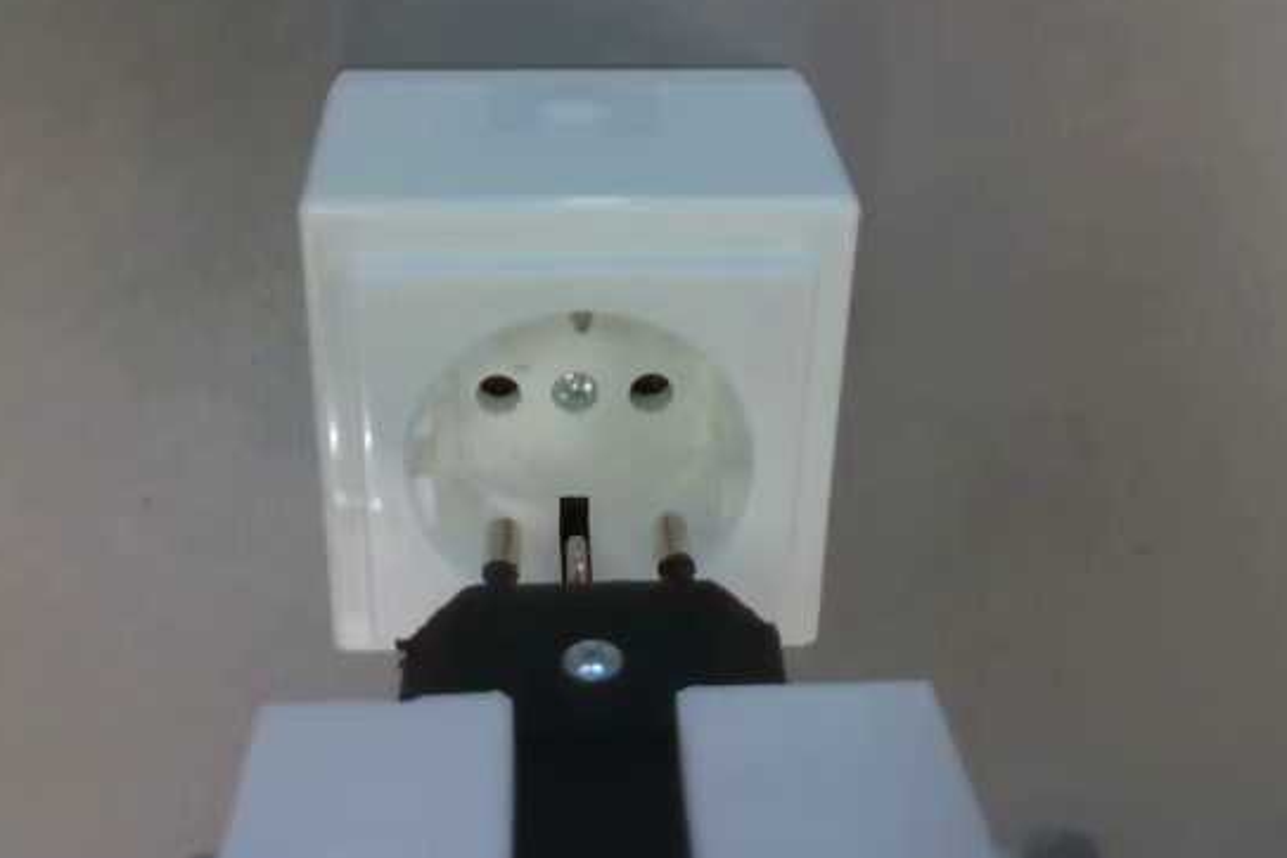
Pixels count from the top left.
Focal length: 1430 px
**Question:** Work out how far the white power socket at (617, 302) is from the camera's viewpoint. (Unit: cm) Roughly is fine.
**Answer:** ~15 cm

